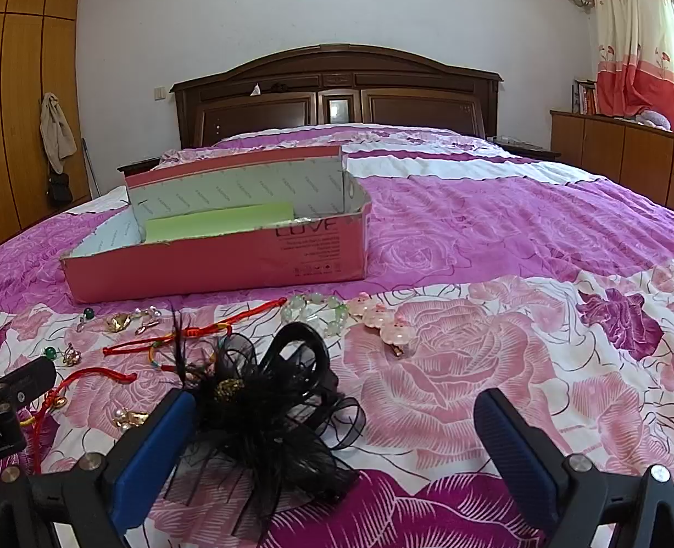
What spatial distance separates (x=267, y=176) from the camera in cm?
36.9

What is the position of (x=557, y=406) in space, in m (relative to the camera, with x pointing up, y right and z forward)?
(-0.060, 0.104, 0.124)

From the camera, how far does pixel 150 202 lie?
14.58 inches

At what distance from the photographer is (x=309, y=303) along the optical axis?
229 mm

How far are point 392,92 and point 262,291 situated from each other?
1.91 metres

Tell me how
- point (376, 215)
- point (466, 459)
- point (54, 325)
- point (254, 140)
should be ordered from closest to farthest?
1. point (466, 459)
2. point (54, 325)
3. point (376, 215)
4. point (254, 140)

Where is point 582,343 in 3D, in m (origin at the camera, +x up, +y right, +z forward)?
(-0.039, 0.150, 0.162)

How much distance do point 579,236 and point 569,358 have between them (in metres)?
0.26

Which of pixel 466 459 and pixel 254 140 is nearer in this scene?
pixel 466 459

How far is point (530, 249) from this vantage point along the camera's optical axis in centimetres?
28.5

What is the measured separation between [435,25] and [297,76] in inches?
37.43

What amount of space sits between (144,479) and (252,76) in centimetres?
217.3

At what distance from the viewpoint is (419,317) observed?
206mm

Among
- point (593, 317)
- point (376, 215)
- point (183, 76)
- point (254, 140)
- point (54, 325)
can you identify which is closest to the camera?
point (593, 317)

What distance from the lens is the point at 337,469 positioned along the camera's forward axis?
9.9 cm

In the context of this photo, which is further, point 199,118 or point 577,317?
point 199,118

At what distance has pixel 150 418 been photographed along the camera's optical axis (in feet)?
0.27

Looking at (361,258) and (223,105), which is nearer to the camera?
(361,258)

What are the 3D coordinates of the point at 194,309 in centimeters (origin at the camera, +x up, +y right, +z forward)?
(-2.5, -10.5, 23.2)

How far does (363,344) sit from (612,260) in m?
0.31

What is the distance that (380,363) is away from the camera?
0.17 metres

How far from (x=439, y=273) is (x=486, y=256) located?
5.4cm

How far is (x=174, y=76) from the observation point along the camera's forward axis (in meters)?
1.75
